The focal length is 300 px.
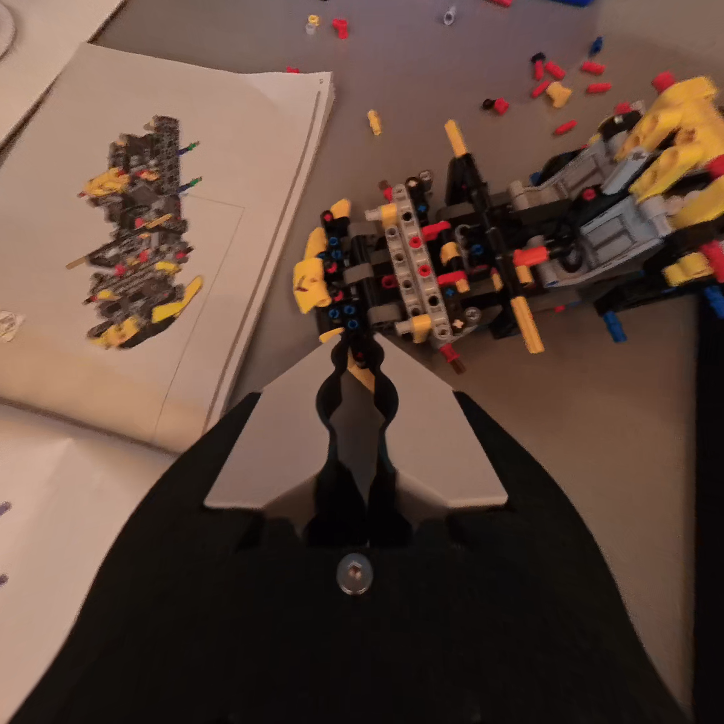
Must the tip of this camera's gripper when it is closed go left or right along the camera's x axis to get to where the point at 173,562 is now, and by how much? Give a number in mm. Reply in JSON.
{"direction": "left", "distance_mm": 34}

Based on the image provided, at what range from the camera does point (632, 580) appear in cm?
14.4

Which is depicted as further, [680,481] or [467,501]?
[680,481]

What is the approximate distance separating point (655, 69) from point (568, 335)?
0.767 ft

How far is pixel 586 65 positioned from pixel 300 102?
211mm

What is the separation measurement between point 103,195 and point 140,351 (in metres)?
0.11

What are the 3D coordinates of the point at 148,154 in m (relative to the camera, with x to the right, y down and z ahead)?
(-0.141, -0.138, 0.201)

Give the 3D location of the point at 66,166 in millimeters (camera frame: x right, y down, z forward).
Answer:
(-192, -127, 197)

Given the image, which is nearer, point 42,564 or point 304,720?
point 304,720

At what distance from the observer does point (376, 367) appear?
0.421ft

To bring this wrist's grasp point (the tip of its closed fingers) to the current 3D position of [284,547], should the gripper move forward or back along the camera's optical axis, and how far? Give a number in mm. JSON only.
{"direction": "back", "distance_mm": 97}

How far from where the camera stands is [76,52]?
0.22 meters

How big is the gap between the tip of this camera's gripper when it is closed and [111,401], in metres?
0.14

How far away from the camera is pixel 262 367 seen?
0.17m

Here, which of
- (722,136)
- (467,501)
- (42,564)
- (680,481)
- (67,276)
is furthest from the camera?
(67,276)

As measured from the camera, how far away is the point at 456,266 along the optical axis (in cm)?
14.6

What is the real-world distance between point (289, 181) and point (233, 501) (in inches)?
7.84

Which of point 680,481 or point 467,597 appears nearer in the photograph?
point 467,597

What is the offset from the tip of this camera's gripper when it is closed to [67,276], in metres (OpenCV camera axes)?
(-0.172, -0.036, 0.025)

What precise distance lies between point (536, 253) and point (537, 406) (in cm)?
8.1

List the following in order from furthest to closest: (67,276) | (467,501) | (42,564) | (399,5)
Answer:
(399,5)
(67,276)
(42,564)
(467,501)

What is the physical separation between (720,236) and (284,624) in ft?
0.61

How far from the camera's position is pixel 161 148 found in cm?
20.2

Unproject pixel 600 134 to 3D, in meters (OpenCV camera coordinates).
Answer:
(0.103, -0.098, 0.131)

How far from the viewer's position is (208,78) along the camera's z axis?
0.716 ft

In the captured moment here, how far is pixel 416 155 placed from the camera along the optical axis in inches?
8.11

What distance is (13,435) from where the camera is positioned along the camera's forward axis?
0.14 m
